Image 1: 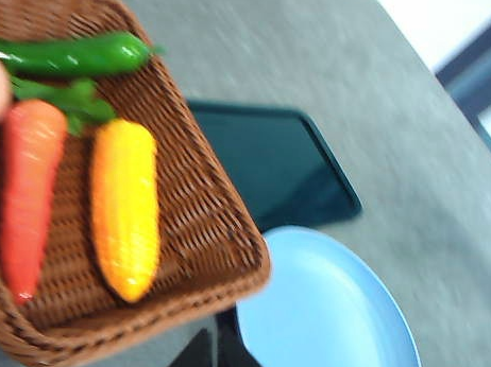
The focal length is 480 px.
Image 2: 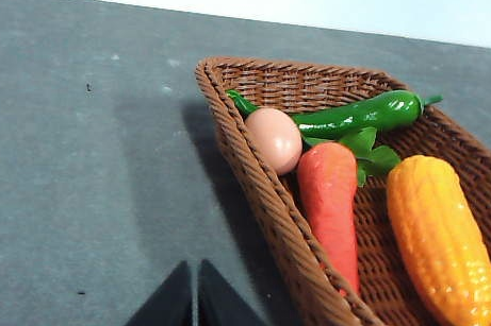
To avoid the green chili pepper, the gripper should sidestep left.
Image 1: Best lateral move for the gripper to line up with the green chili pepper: left.
